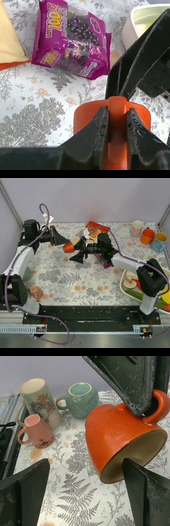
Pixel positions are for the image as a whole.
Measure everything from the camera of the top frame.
(1) Which of the purple snack pack @ column 72, row 37 and the point at column 161, row 10 is the camera farther from? Tell me briefly.
Solution: The point at column 161, row 10.
(2) Could you check which is nearer to the camera, the point at column 147, row 7 or the point at column 51, row 43? Tell me briefly.
Solution: The closer one is the point at column 51, row 43.
(3) Which is the more distant of the point at column 141, row 20 and the point at column 101, row 66? Tell me briefly.
Solution: Probably the point at column 141, row 20.
(4) Depth to the point at column 109, row 95, please. Report lengths in millimeters. Tell me briefly.
Solution: Looks like 225 millimetres.
(5) Give the depth of the point at column 117, row 12 relative to the camera. Report lengths in millimeters. Tell me briefly.
Solution: About 645 millimetres.
(6) Please give distance of the point at column 109, row 95 from the purple snack pack @ column 72, row 37. Report lengths in millimeters. Tell me briefly.
Solution: 220 millimetres
